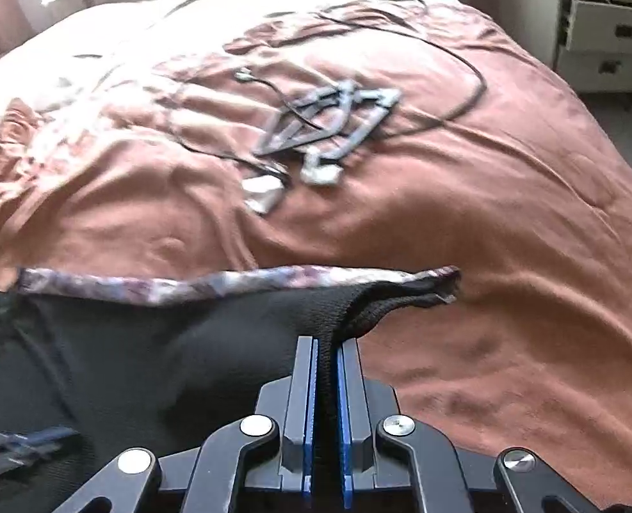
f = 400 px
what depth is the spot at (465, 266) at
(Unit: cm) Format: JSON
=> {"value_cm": 26}
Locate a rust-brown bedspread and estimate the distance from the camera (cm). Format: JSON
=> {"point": [523, 213], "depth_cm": 26}
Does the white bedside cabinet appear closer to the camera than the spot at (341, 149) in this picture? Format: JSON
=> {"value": false}
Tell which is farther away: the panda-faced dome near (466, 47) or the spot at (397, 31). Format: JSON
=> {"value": null}
